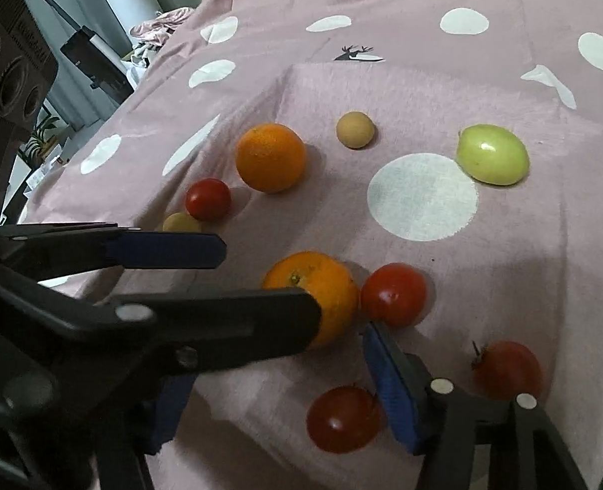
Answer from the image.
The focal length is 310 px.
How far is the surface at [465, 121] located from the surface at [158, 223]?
Best guess: 22.5 cm.

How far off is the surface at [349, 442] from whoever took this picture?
It's about 9.5 cm away.

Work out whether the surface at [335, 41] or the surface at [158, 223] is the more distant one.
The farther one is the surface at [335, 41].

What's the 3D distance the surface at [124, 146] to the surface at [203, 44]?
That's roughly 26.9 cm.

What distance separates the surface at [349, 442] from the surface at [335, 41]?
Close to 40.8 cm.

